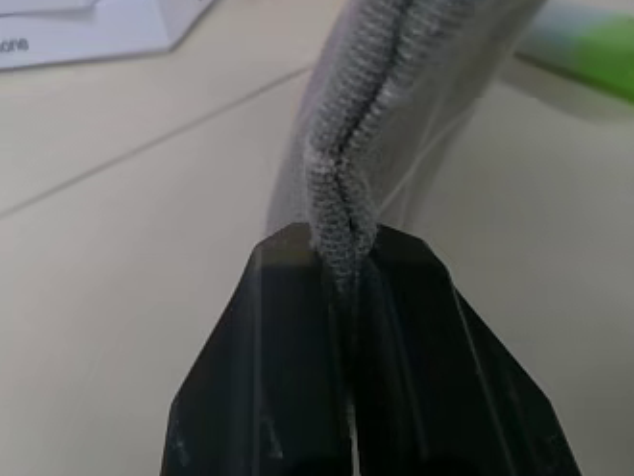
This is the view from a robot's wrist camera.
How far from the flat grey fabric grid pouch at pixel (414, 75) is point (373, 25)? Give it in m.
About 0.006 metres, straight-line.
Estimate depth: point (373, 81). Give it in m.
About 0.072 metres.
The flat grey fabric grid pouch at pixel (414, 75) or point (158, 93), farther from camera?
My answer is point (158, 93).
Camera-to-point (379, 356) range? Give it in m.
0.071 metres.
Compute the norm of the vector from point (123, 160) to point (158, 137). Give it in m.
It's about 0.017 metres.
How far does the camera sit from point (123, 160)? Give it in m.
The camera is 0.267 metres from point (123, 160).
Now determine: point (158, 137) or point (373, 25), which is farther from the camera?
That's point (158, 137).
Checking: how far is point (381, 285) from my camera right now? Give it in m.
It's 0.074 metres away.
